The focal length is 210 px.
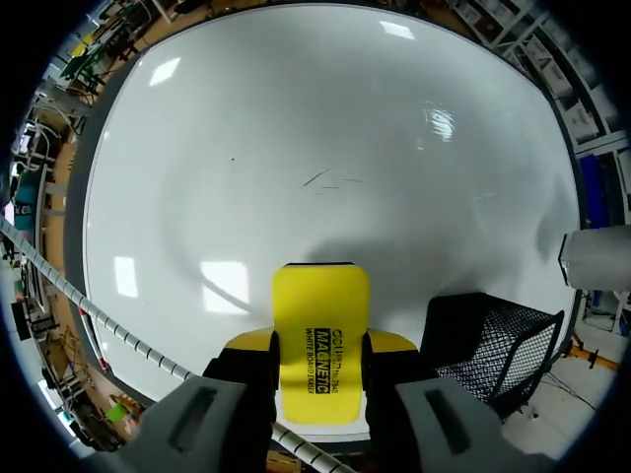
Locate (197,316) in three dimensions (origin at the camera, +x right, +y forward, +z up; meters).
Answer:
(-0.109, 0.153, -0.067)

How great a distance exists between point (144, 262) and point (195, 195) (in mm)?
92

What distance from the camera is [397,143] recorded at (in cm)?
15.3

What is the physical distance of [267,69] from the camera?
0.501 ft

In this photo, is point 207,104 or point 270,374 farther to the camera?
point 207,104

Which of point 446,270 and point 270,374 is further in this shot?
point 446,270

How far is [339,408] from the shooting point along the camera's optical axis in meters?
0.09

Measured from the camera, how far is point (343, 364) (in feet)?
0.29

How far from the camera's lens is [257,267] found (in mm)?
153

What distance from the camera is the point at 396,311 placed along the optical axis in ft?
0.50

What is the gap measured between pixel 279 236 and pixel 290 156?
63 millimetres

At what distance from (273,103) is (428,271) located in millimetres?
197

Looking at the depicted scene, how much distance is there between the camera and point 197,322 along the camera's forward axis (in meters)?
0.15

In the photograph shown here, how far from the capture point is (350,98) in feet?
0.50

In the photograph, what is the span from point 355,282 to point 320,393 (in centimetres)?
6.4

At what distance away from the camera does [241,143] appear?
15.3cm

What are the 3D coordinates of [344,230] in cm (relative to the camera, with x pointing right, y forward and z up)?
(1.8, 15.3, 0.8)

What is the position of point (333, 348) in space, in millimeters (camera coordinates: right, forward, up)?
(6, 89, -51)

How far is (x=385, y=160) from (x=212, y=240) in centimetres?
15.4

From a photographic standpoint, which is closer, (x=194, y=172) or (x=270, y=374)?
(x=270, y=374)

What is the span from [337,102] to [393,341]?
182mm
